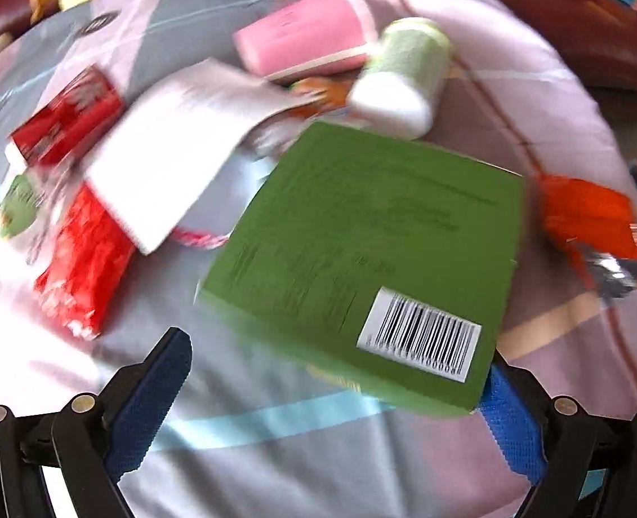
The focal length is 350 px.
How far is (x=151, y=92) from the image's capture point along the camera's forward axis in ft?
0.684

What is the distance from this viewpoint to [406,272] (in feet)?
0.336

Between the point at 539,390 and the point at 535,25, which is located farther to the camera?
the point at 535,25

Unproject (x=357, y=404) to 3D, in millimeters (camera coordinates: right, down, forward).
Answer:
(17, 66, 147)

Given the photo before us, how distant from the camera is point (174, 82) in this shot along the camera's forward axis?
21.0 cm

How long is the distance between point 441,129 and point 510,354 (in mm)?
151

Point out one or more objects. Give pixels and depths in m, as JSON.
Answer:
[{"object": "red wrapper", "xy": [81, 256], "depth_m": 0.159}, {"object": "green box", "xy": [367, 261], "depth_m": 0.105}]

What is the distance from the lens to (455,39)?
0.271 meters

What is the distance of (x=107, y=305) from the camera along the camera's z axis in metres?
0.163

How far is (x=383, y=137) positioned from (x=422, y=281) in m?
0.063

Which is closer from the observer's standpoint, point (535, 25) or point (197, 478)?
point (197, 478)

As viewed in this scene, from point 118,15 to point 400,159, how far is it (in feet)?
1.679

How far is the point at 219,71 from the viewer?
21.6 centimetres

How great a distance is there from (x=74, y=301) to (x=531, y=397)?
0.665 ft

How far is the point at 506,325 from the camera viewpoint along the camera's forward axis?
0.157 metres

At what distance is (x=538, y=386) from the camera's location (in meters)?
0.074

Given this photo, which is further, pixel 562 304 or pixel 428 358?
pixel 562 304

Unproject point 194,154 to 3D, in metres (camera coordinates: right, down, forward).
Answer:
(-0.063, -0.052, 0.162)
